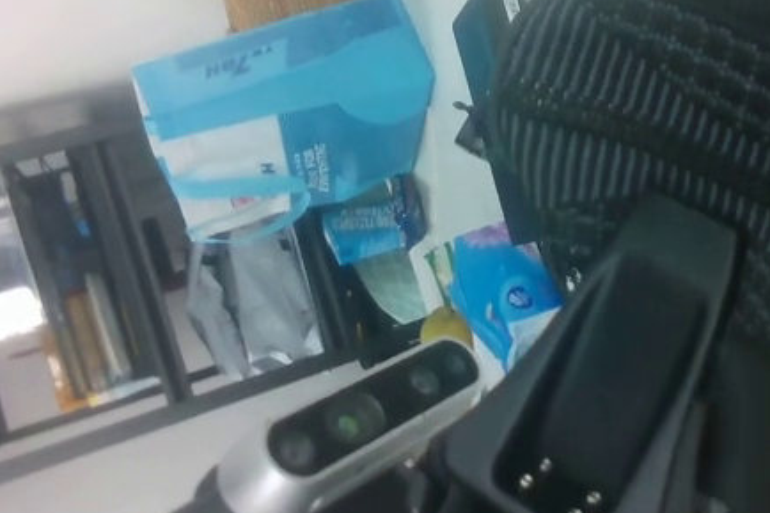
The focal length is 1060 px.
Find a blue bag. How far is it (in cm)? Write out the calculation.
Position in the image: (275, 119)
Edges: (160, 162), (431, 79)
Size in pixels = sqrt((431 - 160)**2 + (162 - 79)**2) = 283 px
True size ~ 30.1 cm
Depth = focal length * true size / size in pixels = 1060 * 30.1 / 283 = 112.7 cm
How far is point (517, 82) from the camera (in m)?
0.218
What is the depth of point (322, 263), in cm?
186.4
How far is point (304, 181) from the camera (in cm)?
121.2
